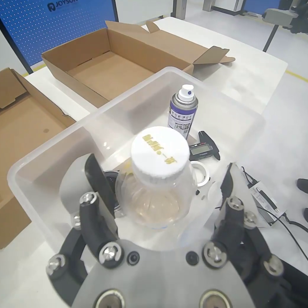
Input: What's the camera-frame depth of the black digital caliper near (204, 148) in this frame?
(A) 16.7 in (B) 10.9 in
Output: (B) 10.9 in
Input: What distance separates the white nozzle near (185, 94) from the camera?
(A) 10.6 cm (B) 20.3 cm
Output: (B) 20.3 cm
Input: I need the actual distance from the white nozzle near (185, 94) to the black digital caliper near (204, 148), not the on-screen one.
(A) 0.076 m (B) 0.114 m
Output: (B) 0.114 m
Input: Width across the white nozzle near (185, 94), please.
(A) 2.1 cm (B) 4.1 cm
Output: (A) 2.1 cm
